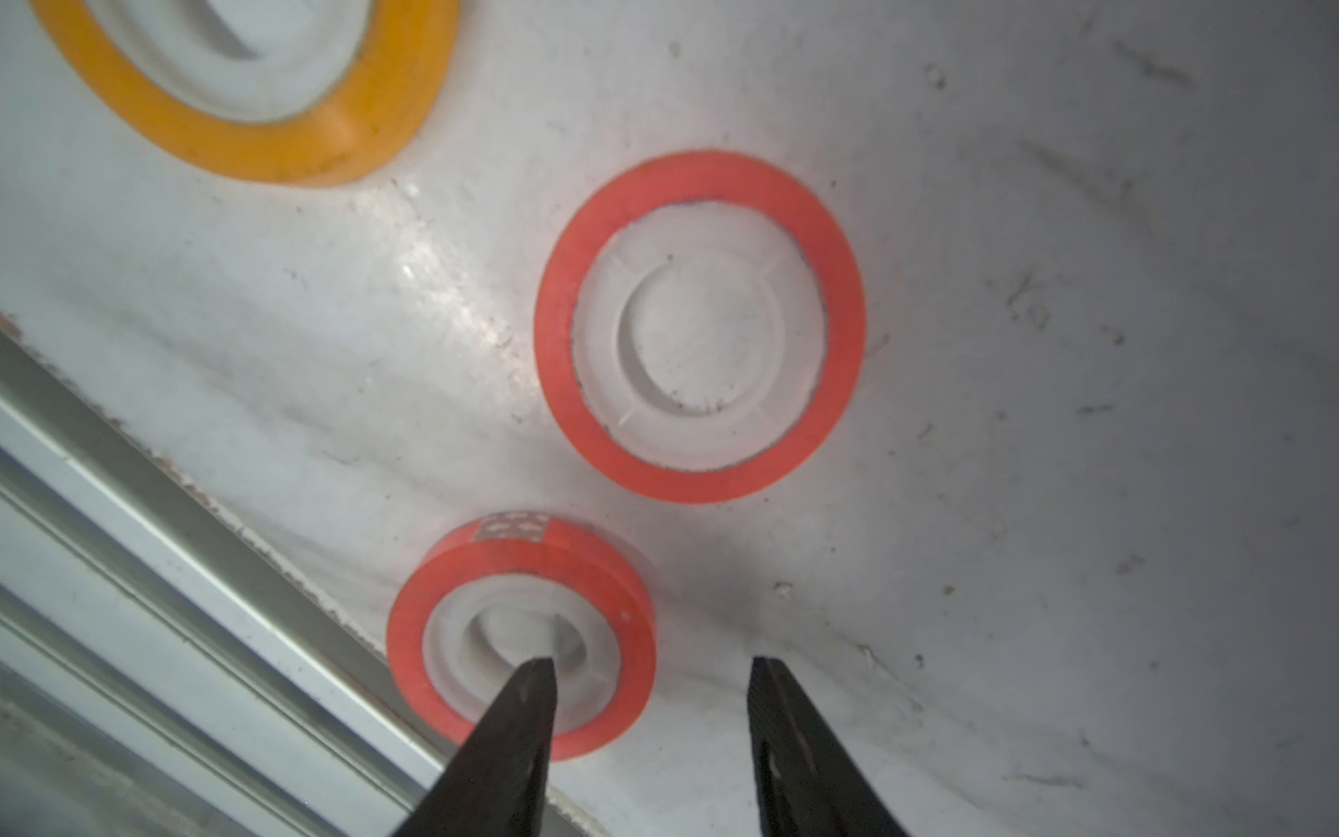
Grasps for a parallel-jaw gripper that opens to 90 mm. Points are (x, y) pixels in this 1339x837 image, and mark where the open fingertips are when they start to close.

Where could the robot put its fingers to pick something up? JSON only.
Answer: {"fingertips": [[498, 119], [762, 555]]}

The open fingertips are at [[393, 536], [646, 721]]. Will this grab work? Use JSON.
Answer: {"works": true}

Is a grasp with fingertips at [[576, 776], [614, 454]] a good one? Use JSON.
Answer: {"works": false, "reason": "blocked"}

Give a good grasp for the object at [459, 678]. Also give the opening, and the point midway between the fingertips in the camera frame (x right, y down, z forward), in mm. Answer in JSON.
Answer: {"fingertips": [[346, 571], [702, 680]], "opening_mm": 76, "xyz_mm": [-25, 40, 97]}

